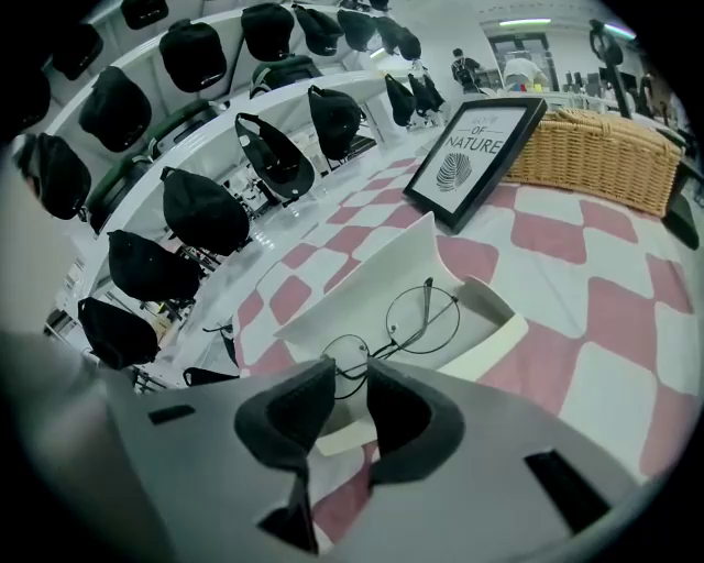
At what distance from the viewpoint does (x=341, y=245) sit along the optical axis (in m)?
0.269

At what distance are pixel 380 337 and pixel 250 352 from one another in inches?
7.35

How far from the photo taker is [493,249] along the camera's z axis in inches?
5.22

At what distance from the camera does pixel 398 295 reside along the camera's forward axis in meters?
0.146

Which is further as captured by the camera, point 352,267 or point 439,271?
point 352,267

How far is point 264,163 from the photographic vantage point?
33.1 cm

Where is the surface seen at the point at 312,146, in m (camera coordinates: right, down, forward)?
(-0.769, -2.633, 2.758)

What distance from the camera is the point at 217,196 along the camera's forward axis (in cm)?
25.8

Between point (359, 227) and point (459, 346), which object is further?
point (359, 227)

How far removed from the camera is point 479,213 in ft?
0.549

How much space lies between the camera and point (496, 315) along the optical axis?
99 millimetres

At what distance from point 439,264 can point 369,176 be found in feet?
1.473

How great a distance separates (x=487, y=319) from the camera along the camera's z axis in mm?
101

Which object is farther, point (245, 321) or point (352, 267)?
point (245, 321)

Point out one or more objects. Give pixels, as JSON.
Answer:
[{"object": "wicker basket", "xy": [600, 148]}, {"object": "white glasses case", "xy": [369, 288]}]

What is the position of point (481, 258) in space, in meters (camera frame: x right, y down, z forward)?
(0.123, -0.019, 0.134)

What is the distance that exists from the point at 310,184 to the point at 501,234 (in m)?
0.430

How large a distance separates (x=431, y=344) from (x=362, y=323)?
6.1cm
